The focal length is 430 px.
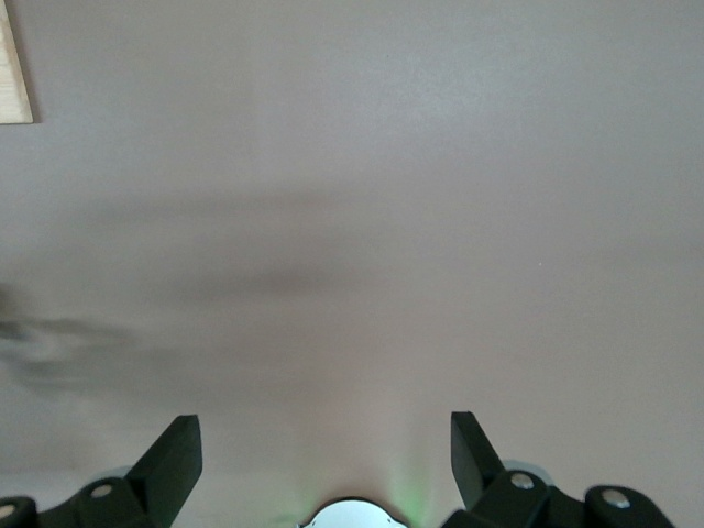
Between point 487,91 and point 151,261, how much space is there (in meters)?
0.490

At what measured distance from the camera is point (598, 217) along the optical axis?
1.838 feet

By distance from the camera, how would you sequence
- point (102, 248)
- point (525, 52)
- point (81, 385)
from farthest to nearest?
point (81, 385) → point (102, 248) → point (525, 52)

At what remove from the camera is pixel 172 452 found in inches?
4.95

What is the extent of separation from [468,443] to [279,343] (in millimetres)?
512

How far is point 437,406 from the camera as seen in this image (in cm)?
64.3

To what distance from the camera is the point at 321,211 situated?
559mm

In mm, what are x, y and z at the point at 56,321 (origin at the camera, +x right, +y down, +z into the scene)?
(-426, 80, 603)

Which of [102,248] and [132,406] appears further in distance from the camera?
[132,406]

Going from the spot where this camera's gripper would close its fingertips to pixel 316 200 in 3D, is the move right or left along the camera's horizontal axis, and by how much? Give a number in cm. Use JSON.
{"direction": "left", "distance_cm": 3.9}

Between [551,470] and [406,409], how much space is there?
263 mm

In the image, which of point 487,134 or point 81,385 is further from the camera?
point 81,385

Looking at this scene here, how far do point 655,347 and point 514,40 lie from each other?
18.61 inches

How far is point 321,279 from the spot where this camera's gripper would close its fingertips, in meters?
0.425

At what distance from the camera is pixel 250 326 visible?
0.605m

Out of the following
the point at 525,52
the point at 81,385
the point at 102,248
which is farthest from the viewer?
the point at 81,385

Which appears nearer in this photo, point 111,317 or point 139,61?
point 139,61

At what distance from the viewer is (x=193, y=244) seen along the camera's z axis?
1.874 feet

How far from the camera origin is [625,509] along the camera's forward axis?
91 mm

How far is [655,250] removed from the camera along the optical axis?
57.2 cm

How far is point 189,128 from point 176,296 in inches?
8.98

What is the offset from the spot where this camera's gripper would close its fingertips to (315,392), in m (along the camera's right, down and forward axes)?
(-0.048, 0.129, 0.472)

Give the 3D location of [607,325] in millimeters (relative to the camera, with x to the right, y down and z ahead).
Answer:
(362, 85, 604)

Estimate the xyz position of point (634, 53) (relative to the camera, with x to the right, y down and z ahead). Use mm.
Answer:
(334, -254, 504)

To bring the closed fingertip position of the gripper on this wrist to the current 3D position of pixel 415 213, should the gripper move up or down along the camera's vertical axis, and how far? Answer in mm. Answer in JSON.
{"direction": "up", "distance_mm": 128}

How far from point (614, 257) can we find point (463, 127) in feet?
0.905

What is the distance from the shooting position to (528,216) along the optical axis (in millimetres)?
560
